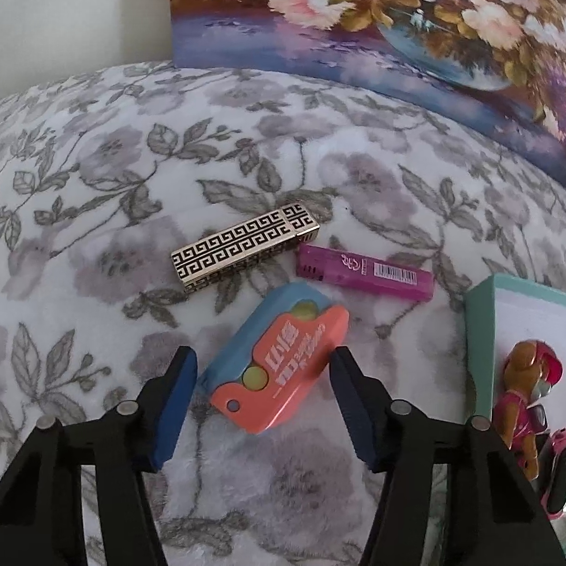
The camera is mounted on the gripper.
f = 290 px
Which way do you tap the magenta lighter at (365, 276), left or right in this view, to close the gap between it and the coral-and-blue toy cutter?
Left.
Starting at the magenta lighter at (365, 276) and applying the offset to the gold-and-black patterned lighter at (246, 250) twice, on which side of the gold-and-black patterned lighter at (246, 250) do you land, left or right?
Left.
